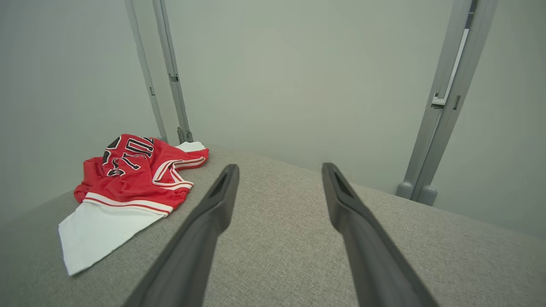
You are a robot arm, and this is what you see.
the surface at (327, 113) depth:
0.60 meters
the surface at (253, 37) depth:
0.60 meters
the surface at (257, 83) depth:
0.66 meters
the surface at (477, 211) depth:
0.52 meters
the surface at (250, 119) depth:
0.74 meters
